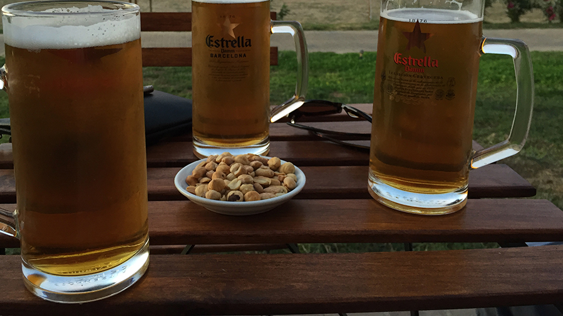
Q: I need the length of the white ceramic bowl near (235, 205). Answer in millimeters. Tell me briefly.
A: Looks like 89 mm.
Q: Along the viewing direction, how far away is the white ceramic bowl near (235, 205), in millimeters? Tell me briefly.
A: Somewhere near 522 mm.
Q: Which has the lower depth value, the beer mug near (435, 97) or the bench backrest? Tell me briefly.
A: The beer mug sits closer.
Q: Looking at this photo, is the bowl of nuts near (239, 183) or the black pouch farther from where the picture was taken? Tell me briefly.
A: The black pouch lies farther out.
